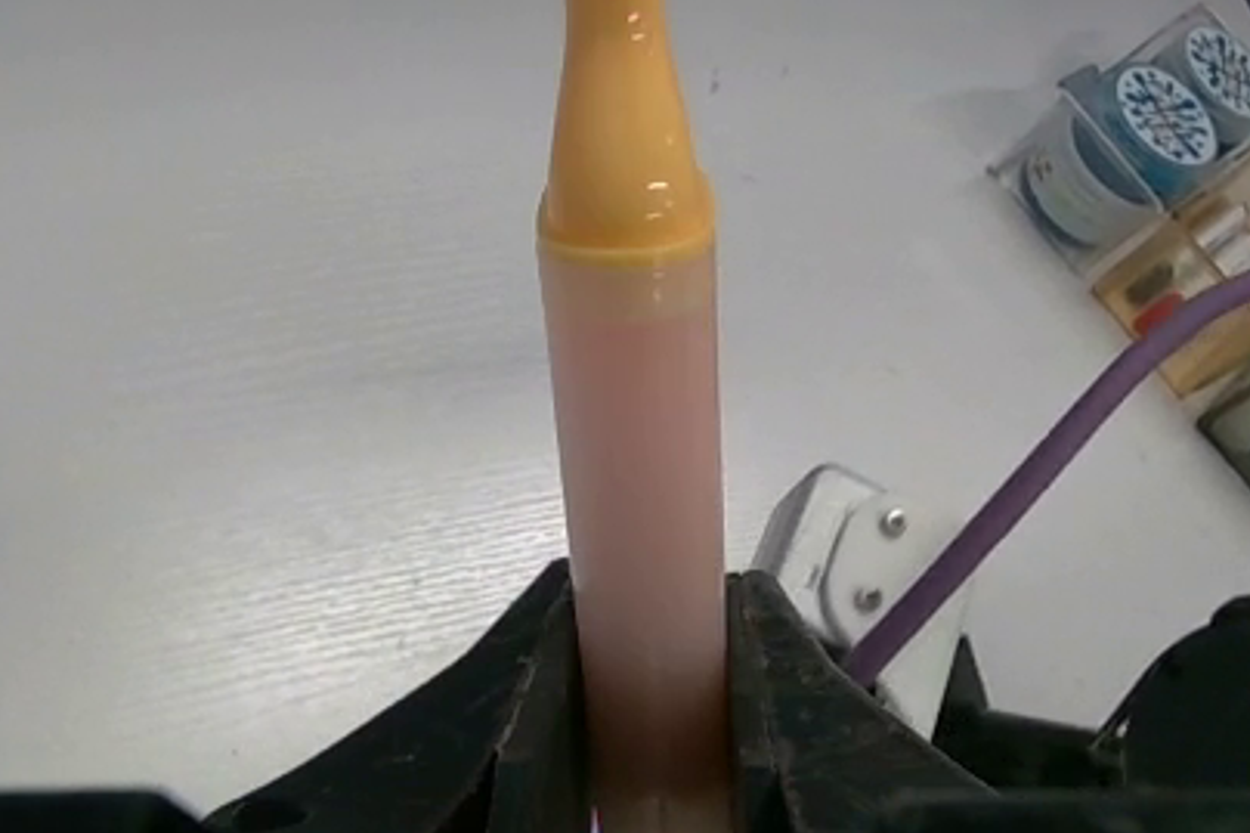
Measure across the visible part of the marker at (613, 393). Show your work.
True size ≈ 1.4 cm
Opposite edges: (556, 395), (717, 390)
Size in pixels = √((717 − 556)² + (395 − 390)²) = 161 px
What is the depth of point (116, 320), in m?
0.40
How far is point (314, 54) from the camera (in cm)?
47.2
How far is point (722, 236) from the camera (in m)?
0.52
